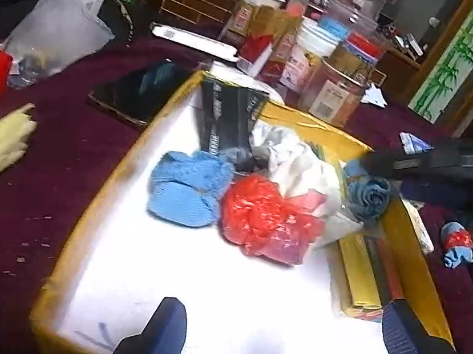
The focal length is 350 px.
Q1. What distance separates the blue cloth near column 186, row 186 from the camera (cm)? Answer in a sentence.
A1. The blue cloth near column 186, row 186 lies at roughly 21.6 centimetres from the camera.

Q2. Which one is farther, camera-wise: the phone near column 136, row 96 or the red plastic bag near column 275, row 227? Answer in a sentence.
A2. Comparing the phone near column 136, row 96 with the red plastic bag near column 275, row 227, the object at greater depth is the phone.

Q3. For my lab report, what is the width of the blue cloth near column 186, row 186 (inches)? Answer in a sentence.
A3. The blue cloth near column 186, row 186 is roughly 2.0 inches across.

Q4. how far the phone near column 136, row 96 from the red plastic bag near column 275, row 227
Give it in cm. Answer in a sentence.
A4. distance from the phone near column 136, row 96 to the red plastic bag near column 275, row 227 is roughly 20.9 centimetres

